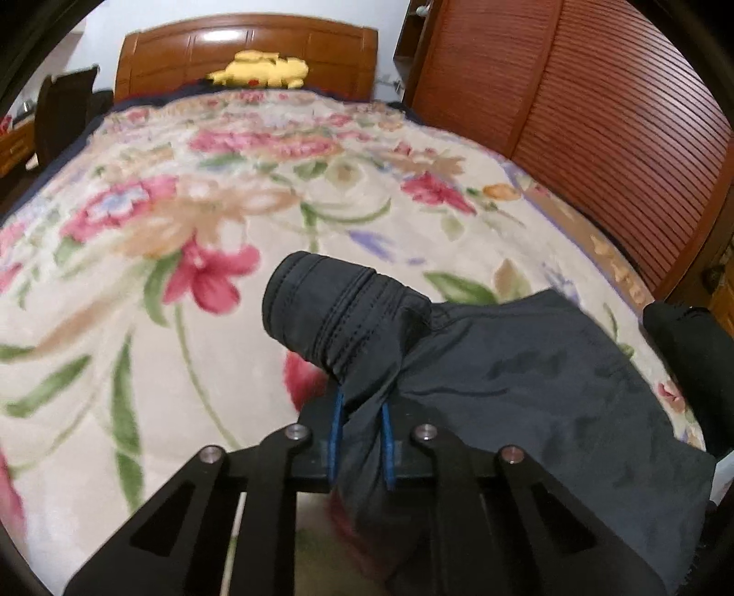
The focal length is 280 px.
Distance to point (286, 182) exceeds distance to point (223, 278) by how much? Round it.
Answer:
About 6 inches.
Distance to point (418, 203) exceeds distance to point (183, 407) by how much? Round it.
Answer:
About 10 inches.
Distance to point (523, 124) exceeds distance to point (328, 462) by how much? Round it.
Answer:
About 24 inches.
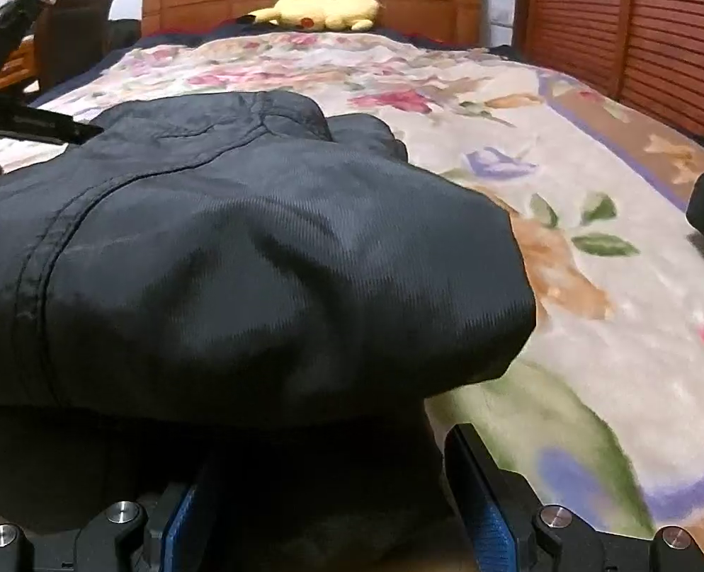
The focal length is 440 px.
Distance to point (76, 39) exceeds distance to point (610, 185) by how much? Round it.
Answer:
About 31 inches.
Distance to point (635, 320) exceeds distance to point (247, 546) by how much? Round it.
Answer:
About 4 inches.
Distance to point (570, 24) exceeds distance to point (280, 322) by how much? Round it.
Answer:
About 36 inches.
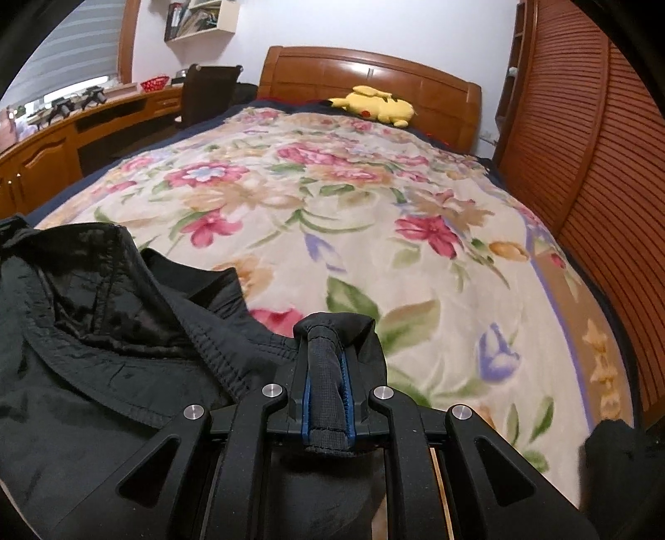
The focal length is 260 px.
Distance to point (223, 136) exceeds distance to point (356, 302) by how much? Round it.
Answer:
About 22 inches.
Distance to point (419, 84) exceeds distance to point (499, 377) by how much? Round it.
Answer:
About 38 inches.
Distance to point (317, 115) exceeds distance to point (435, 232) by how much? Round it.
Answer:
About 30 inches.
